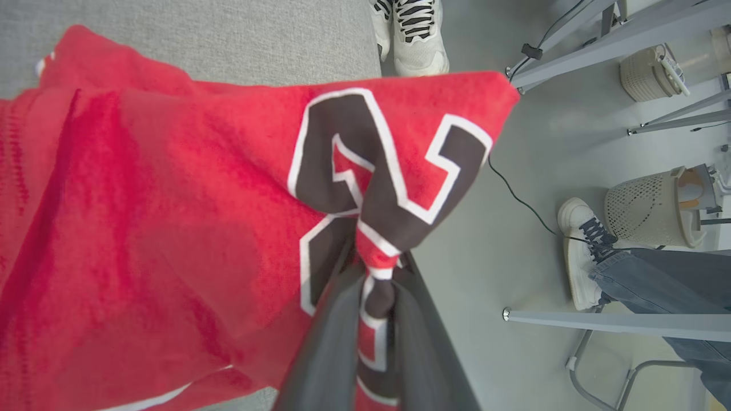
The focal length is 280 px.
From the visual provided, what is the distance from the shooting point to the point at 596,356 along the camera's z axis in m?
0.959

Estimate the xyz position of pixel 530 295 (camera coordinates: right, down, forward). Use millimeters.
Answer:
(531, 292, 884)

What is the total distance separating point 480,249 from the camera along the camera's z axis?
0.781 meters

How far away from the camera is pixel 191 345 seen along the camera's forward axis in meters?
0.123

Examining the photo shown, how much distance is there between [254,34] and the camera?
0.196 m

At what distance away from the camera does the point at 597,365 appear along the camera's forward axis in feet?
3.171

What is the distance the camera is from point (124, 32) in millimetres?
153

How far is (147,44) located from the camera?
15.9 cm

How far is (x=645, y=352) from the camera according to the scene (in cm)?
100.4

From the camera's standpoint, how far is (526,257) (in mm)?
886

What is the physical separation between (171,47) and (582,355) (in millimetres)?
1315

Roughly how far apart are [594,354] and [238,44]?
1342mm

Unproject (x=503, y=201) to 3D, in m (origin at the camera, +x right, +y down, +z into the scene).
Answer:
(0.411, -0.008, 0.819)

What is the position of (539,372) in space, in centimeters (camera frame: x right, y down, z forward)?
(55.2, 53.0, 86.0)
